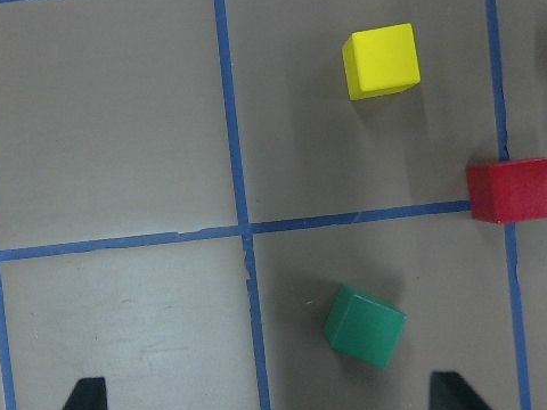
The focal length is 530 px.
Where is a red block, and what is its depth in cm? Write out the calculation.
Position in the image: (509, 191)
Opposite edges: (507, 162), (513, 221)
Size in pixels = sqrt((513 - 507)**2 + (221 - 162)**2) = 59 px
Actual size ~ 4.8 cm
Depth = focal length * actual size / size in pixels = 530 * 4.8 / 59 = 43.1 cm
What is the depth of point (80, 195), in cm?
48.9
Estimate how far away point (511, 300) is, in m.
0.483
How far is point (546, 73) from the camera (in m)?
0.475
